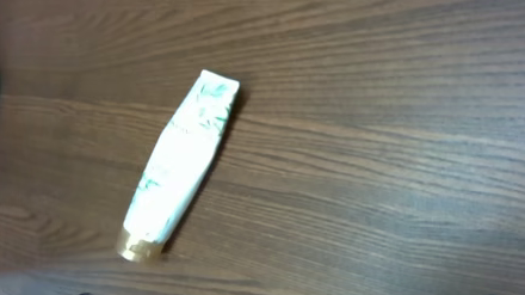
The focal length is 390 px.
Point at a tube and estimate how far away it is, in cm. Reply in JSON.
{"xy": [191, 134], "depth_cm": 39.8}
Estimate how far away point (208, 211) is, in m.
0.417
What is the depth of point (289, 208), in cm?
37.8
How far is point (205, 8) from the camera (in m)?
0.446
